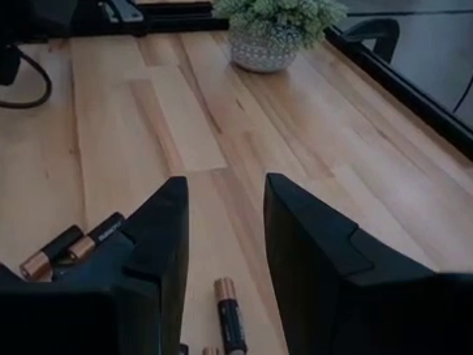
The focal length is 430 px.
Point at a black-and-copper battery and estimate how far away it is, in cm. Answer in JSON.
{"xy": [35, 269], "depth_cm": 29.0}
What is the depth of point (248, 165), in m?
0.404
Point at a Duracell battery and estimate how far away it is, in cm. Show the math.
Pixel: (87, 239)
Opposite edges: (71, 257), (121, 214)
Size in pixels = sqrt((121 - 71)^2 + (257 - 214)^2) = 66 px
Actual size: about 4.8 cm
Distance from the camera = focal length * actual size / size in pixels = 430 * 4.8 / 66 = 31.3 cm
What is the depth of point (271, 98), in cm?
50.5
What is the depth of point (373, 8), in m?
3.180
